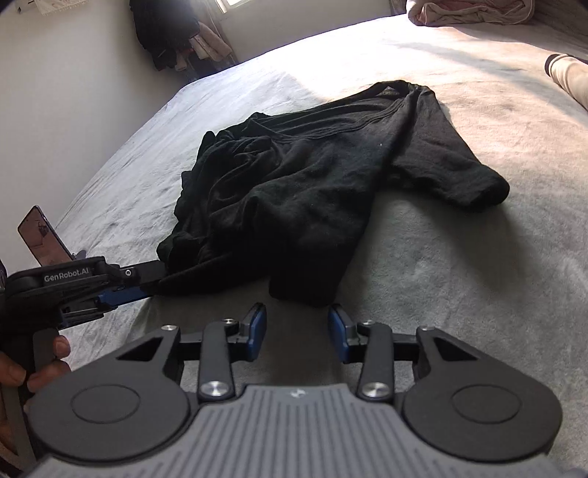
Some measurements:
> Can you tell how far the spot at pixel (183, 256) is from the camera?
0.218 meters.
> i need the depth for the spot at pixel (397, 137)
0.229 meters.
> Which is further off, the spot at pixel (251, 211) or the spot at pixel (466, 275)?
The spot at pixel (251, 211).
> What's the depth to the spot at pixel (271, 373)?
0.146 meters.
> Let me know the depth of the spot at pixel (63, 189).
1.252 meters.
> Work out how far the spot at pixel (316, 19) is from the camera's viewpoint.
1.758 meters.
